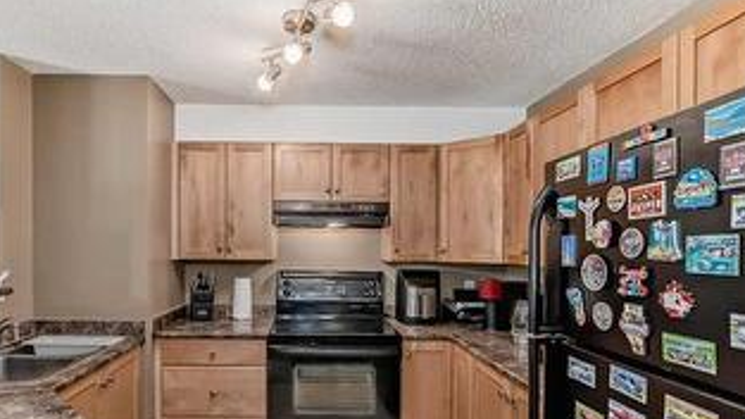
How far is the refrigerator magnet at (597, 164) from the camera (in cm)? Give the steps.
Edges: (597, 144), (597, 184)
Physical size ≈ 10.0 cm
Size in the image = 184 − 144 = 40 px
Focal length ≈ 490 px
Depth = focal length × physical size ÷ size in the image = 490 × 10.0 ÷ 40 = 122.5 cm
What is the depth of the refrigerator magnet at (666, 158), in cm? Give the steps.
Edges: (664, 140), (664, 178)
Physical size ≈ 8.0 cm
Size in the image = 178 − 140 = 38 px
Depth = focal length × physical size ÷ size in the image = 490 × 8.0 ÷ 38 = 103.2 cm
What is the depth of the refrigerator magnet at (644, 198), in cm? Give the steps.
Edges: (626, 200), (667, 200)
Physical size ≈ 9.1 cm
Size in the image = 667 − 626 = 41 px
Depth = focal length × physical size ÷ size in the image = 490 × 9.1 ÷ 41 = 108.8 cm
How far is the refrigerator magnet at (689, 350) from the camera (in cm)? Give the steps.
Edges: (660, 346), (717, 359)
Physical size ≈ 11.4 cm
Size in the image = √((717 − 660)² + (359 − 346)²) = 58 px
Depth = focal length × physical size ÷ size in the image = 490 × 11.4 ÷ 58 = 96.3 cm
